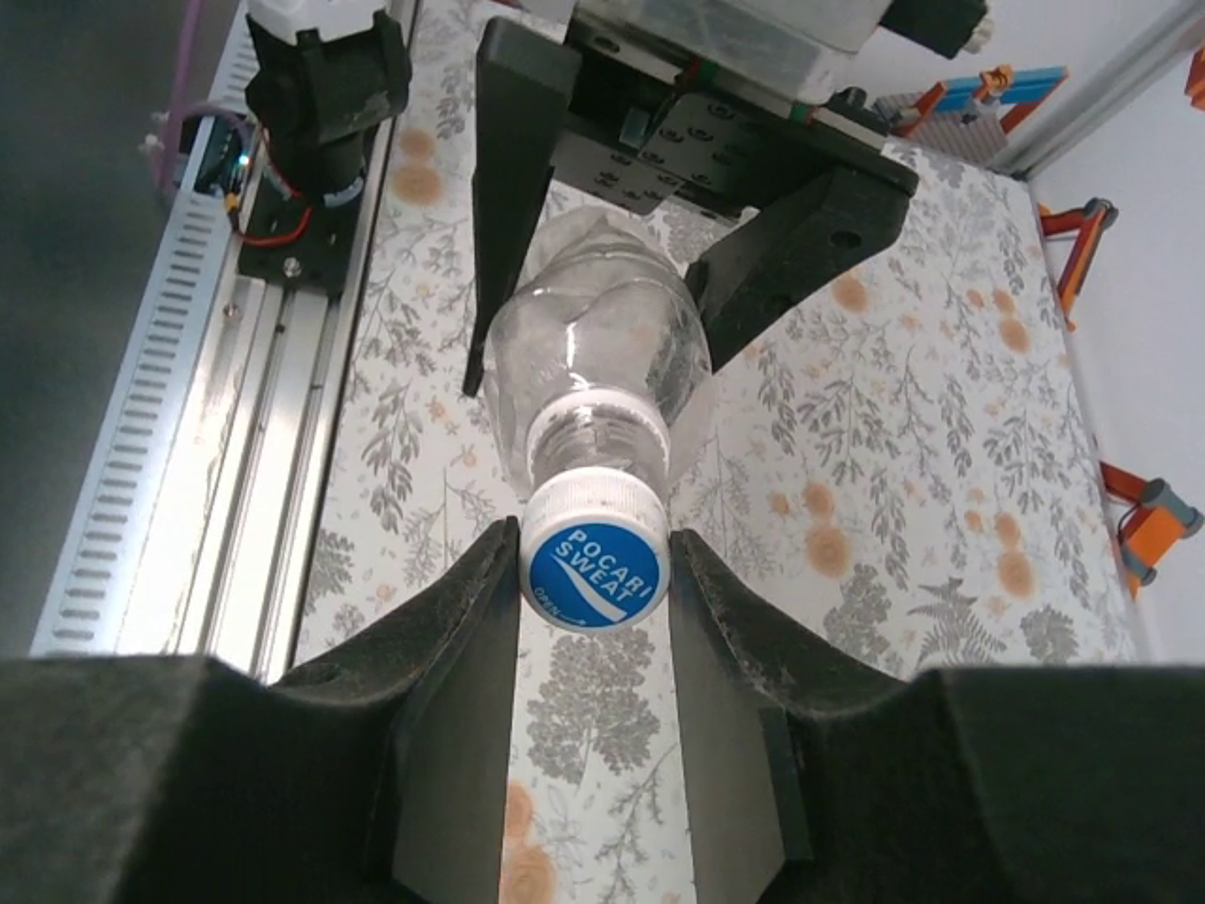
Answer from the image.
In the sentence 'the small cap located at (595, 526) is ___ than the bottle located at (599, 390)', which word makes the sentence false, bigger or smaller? Bigger
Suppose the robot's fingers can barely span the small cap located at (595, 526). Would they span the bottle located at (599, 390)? No
